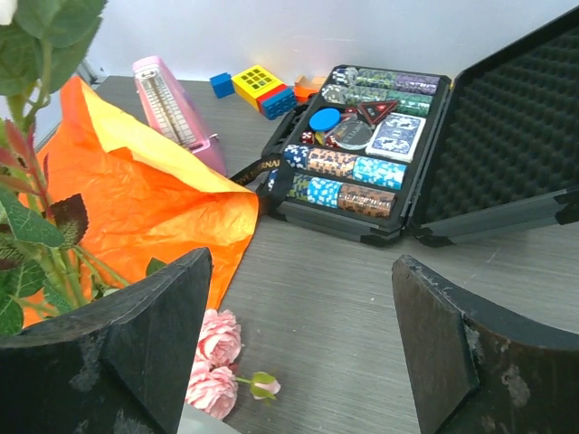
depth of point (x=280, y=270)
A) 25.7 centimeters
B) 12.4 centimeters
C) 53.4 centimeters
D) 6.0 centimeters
C
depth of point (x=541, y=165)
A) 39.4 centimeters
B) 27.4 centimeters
A
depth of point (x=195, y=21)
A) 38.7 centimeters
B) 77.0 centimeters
B
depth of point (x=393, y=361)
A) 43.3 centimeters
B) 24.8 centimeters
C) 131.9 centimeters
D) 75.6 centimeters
A
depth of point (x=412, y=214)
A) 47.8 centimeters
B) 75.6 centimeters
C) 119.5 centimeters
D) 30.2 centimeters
A
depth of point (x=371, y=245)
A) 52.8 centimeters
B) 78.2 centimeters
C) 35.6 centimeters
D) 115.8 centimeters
A
